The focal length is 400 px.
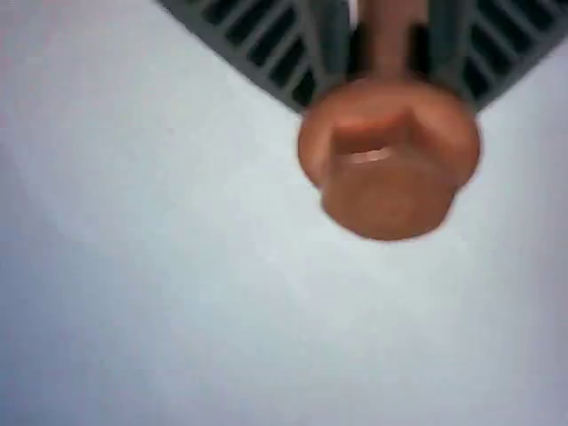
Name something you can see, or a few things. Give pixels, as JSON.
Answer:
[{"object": "copper bolt", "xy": [388, 163]}]

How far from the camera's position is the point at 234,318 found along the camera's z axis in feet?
0.733

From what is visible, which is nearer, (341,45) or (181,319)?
(341,45)

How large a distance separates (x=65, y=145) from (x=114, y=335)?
11.1cm

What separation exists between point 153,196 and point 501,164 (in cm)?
16.2

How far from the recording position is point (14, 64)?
0.561 feet

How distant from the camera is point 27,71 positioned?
0.564ft

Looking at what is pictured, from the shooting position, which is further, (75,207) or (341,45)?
(75,207)

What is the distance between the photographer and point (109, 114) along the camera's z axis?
0.179m

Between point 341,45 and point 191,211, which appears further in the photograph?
point 191,211

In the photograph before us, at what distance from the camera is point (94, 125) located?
0.593ft

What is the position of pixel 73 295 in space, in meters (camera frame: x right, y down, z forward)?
(-0.109, 0.047, 0.219)

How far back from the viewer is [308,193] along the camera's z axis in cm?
19.2

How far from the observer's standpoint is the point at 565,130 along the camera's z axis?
17.7 centimetres

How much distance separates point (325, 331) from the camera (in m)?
0.226

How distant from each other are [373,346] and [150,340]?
12.7 cm

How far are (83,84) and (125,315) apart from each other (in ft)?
0.404

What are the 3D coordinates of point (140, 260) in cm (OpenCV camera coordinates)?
(-6.9, 2.7, 20.9)
